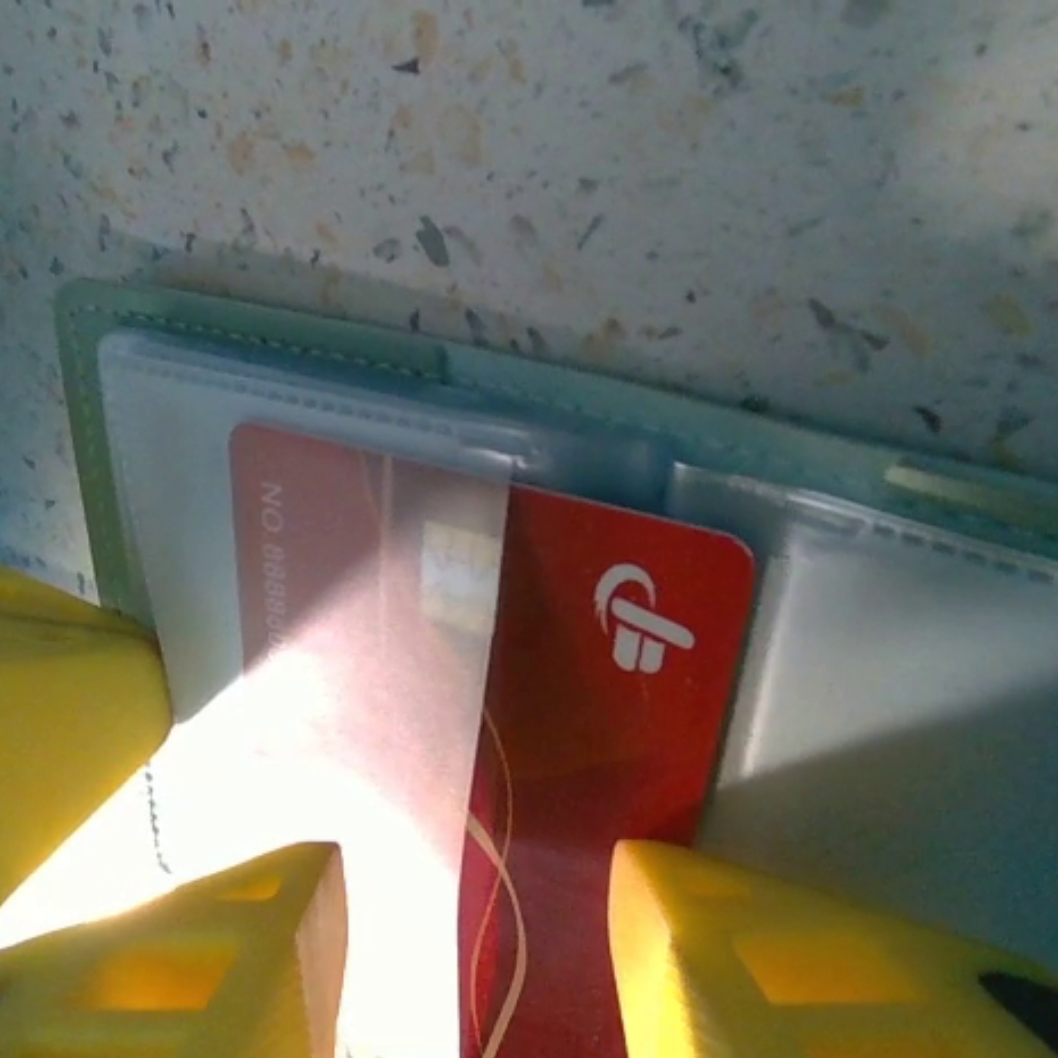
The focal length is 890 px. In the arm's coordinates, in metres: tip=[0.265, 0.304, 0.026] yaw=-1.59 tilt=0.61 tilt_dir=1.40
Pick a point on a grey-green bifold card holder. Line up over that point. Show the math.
Grey-green bifold card holder: pixel (959, 729)
Where the gripper would land: (524, 838)
Offset right in the image ≈ 0.039 m
Offset up in the image ≈ 0.027 m
Image right, in the arm's axes = (cos(yaw), sin(yaw)) = (cos(-1.59), sin(-1.59)) = (-0.019, -1.000)
Image up, in the arm's axes = (-sin(yaw), cos(yaw)) = (1.000, -0.019)
Move = offset right * image right + offset up * image up = 0.039 * (-0.019, -1.000) + 0.027 * (1.000, -0.019) = (0.026, -0.040) m
Goal = tip + move = (0.265, 0.304) + (0.026, -0.040) = (0.291, 0.264) m
Length of the move = sqrt(0.026^2 + (-0.040)^2) = 0.048 m
Already lined up (within 0.02 m)? 0.048 >= 0.02, so no
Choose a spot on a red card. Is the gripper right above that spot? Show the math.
Red card: pixel (622, 604)
Where the gripper would land: (524, 838)
Offset right in the image ≈ 0.011 m
Offset up in the image ≈ 0.032 m
Image right, in the arm's axes = (cos(yaw), sin(yaw)) = (cos(-1.59), sin(-1.59)) = (-0.019, -1.000)
Image up, in the arm's axes = (-sin(yaw), cos(yaw)) = (1.000, -0.019)
Move = offset right * image right + offset up * image up = 0.011 * (-0.019, -1.000) + 0.032 * (1.000, -0.019) = (0.032, -0.012) m
Goal = tip + move = (0.265, 0.304) + (0.032, -0.012) = (0.297, 0.292) m
Length of the move = sqrt(0.032^2 + (-0.012)^2) = 0.034 m
Lined up (within 0.02 m)? 0.034 >= 0.02, so no
